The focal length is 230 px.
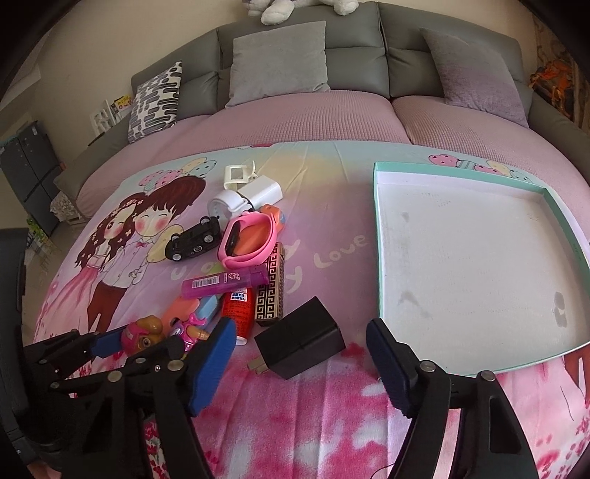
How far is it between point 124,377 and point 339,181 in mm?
293

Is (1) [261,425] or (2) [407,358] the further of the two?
(1) [261,425]

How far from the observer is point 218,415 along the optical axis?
13.6 centimetres

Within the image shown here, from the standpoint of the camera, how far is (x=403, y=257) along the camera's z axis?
0.638 ft

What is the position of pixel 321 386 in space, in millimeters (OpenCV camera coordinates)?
(16, 90, 144)

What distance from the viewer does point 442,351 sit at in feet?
0.454

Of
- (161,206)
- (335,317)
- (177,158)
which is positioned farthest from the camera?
(177,158)

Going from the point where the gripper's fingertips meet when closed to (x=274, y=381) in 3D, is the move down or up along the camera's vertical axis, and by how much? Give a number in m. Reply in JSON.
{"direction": "down", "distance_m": 0.054}

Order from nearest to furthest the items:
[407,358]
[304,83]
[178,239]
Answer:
[407,358], [178,239], [304,83]

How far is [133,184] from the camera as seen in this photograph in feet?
1.404

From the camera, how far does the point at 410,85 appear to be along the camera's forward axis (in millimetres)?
611

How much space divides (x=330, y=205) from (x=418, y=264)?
121 millimetres

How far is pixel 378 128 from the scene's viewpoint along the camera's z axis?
41.6 centimetres

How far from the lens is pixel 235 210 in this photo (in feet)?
0.728

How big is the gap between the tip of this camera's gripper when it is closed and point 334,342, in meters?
0.031

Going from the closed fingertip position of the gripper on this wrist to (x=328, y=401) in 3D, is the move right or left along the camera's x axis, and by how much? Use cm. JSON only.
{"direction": "right", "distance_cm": 1.9}

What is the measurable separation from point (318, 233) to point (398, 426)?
0.193 metres

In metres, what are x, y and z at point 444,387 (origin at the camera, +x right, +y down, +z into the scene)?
(0.050, 0.043, 0.056)

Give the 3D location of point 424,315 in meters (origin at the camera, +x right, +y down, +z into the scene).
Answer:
(0.101, 0.044, 0.159)

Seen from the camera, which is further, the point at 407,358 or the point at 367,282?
the point at 367,282

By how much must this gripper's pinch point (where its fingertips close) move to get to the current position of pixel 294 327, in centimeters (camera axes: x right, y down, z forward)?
(-0.4, 0.6, 1.1)

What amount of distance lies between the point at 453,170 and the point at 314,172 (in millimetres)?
190

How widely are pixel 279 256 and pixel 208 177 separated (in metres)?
0.239

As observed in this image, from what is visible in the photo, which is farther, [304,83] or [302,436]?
[304,83]

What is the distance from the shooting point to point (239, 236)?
22.7cm

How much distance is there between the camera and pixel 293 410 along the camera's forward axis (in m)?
0.135

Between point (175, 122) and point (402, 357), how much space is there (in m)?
1.246
